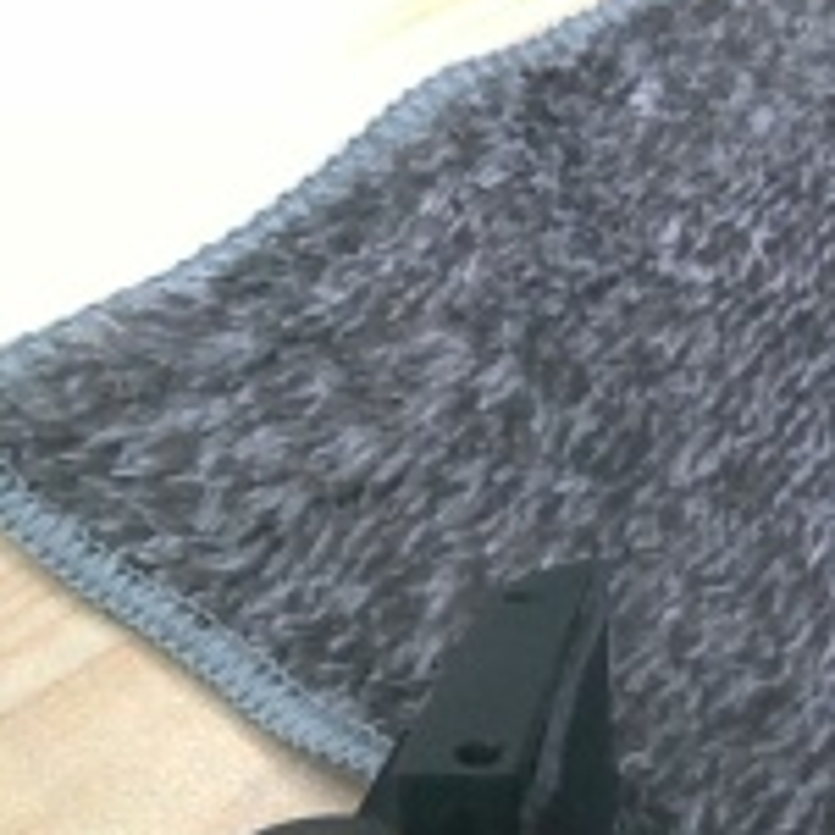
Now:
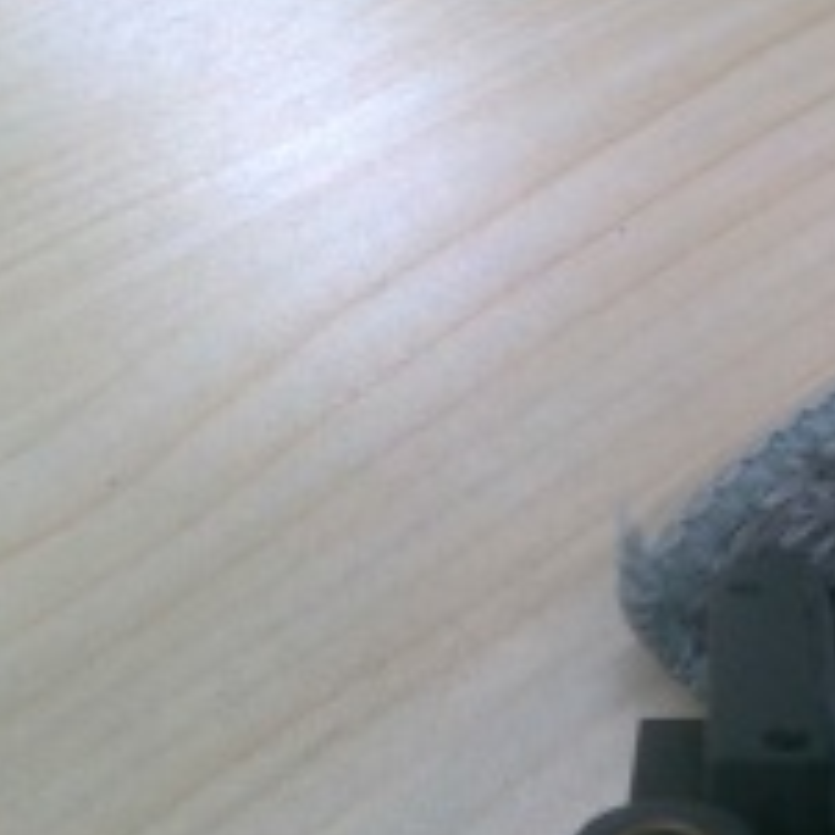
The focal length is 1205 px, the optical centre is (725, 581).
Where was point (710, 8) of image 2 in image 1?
out of view
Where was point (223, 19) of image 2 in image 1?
out of view
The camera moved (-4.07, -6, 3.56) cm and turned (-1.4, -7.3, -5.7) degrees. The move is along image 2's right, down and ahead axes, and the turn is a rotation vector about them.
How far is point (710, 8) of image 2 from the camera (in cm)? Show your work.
Match in image 1: out of view, so can't triangulate
Estimated depth ≈ 17.4 cm
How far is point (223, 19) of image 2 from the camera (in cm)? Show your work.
Match in image 1: out of view, so can't triangulate
Estimated depth ≈ 16.9 cm
